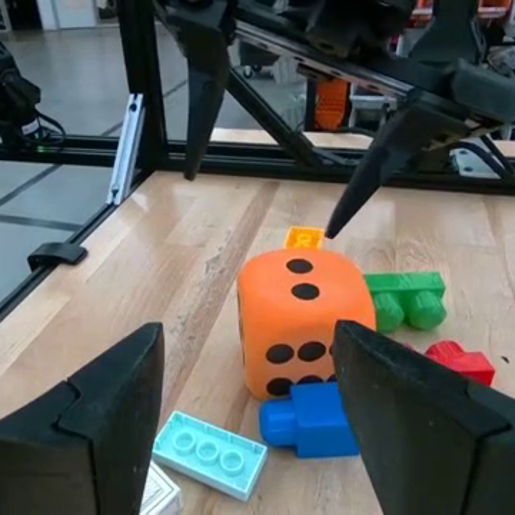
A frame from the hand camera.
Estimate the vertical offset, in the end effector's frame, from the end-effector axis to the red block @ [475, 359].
down: 106 millimetres

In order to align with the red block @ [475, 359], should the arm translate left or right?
right

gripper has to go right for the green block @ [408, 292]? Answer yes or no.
yes

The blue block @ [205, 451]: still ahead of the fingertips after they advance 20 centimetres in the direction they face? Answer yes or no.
no

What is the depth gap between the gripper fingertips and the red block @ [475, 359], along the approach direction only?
~154 millimetres

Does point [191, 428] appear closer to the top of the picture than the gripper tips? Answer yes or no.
no

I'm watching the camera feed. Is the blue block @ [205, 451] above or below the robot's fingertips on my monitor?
below

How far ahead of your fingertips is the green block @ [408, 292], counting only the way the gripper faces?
~226 millimetres

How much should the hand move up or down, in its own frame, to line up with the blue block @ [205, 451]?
down: 149 millimetres

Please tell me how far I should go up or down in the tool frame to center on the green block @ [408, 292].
down: 92 millimetres

